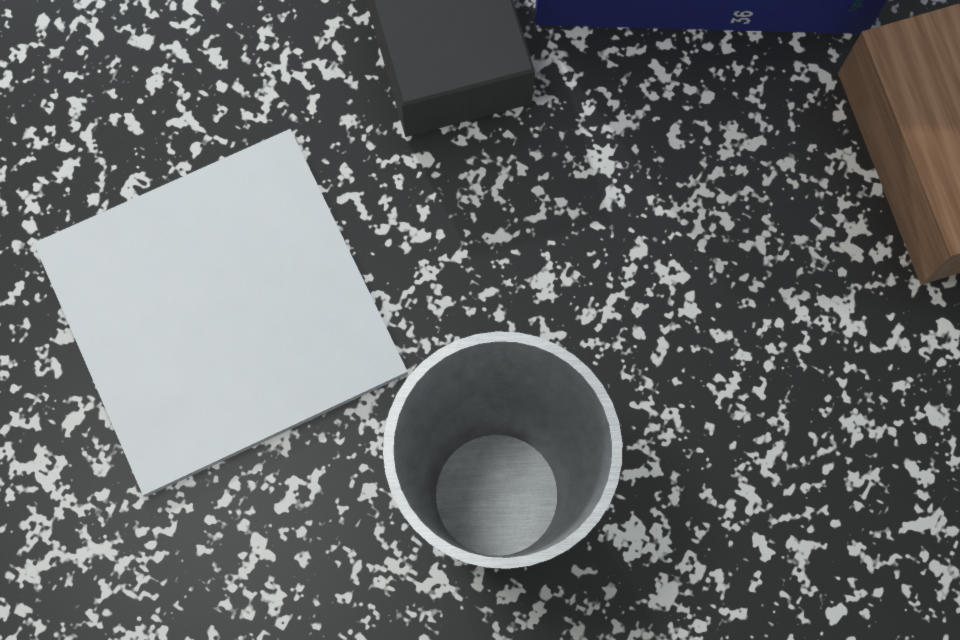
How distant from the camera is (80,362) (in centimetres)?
57.3

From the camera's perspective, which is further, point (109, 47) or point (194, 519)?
point (109, 47)

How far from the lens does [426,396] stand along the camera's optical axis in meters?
0.484

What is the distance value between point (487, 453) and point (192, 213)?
14.0 cm

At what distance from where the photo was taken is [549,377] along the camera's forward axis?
488mm

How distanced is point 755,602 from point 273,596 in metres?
0.169

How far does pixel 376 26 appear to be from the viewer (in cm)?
58.5

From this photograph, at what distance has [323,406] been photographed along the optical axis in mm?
565

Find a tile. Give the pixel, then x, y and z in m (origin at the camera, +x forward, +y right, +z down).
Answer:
(219, 311), at (0.573, -0.094, -0.003)

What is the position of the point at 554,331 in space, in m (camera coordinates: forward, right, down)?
(0.577, 0.027, 0.004)

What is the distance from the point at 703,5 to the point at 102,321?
249 mm

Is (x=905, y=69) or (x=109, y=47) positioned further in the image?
(x=109, y=47)

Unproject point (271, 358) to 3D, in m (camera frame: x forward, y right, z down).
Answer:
(0.569, -0.075, 0.014)

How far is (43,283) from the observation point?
580 mm

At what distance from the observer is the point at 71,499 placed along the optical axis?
56.1 centimetres

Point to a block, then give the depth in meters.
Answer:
[914,129], 0.557 meters

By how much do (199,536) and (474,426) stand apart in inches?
4.14

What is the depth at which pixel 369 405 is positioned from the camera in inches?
22.43
